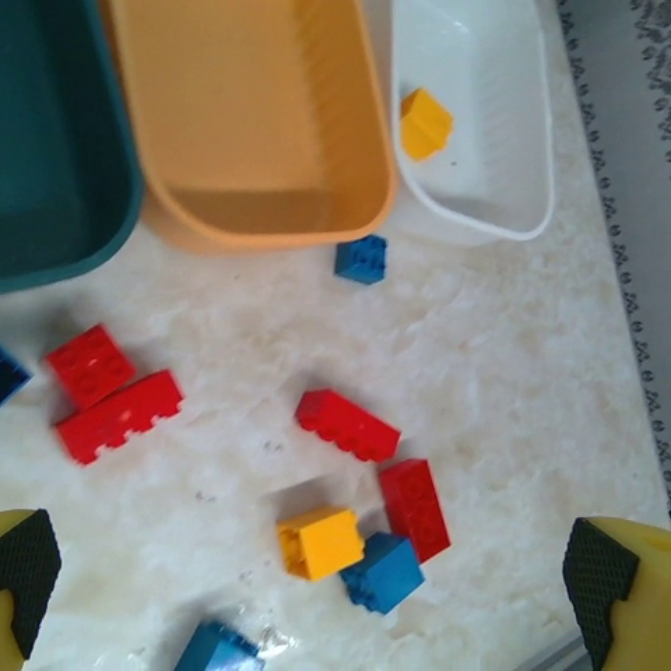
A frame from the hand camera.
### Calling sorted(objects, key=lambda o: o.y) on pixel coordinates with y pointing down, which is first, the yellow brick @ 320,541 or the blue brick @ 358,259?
The blue brick

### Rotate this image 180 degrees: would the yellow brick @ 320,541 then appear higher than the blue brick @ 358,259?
Yes

